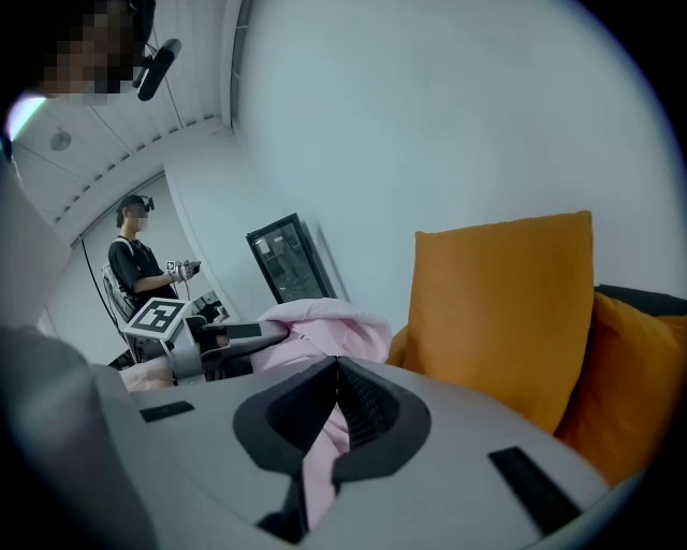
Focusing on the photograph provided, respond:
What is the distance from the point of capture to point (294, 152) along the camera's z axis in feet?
2.686

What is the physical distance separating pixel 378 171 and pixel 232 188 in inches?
76.51

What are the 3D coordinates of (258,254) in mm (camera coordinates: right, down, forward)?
(-581, -148, 1044)

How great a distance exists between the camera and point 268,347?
0.184 meters

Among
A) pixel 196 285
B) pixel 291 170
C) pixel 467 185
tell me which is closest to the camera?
pixel 467 185

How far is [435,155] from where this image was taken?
0.321 meters

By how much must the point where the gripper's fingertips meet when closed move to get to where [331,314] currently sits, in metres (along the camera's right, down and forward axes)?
(-0.008, 0.000, 0.110)

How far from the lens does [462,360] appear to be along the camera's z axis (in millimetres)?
231

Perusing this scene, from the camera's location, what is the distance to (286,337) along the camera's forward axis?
202 mm

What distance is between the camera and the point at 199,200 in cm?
143.8

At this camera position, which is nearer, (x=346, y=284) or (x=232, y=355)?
(x=232, y=355)

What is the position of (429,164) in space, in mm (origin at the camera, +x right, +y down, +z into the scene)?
(229, -289, 347)

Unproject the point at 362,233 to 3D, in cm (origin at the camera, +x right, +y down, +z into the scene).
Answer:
(9.1, -19.1, 72.6)

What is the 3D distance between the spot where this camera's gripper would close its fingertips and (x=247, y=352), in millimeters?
128

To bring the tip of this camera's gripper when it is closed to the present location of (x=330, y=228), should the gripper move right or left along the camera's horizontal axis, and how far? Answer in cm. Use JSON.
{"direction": "left", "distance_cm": 6.6}

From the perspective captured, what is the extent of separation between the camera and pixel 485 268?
230mm

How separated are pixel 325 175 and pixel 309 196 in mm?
246

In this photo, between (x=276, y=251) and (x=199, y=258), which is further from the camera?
(x=199, y=258)

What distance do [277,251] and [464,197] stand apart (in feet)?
3.350

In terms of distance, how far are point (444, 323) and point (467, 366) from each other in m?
0.089

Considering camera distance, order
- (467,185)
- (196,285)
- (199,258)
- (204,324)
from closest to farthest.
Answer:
(204,324)
(467,185)
(199,258)
(196,285)

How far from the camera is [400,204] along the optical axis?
48.9cm

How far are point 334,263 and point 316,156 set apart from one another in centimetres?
66.5

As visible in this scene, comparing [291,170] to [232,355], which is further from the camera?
[291,170]

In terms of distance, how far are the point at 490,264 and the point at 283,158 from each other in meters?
1.267

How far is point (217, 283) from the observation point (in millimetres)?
1703

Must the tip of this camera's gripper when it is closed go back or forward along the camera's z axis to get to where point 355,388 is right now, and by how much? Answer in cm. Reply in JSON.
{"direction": "back", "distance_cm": 2.3}
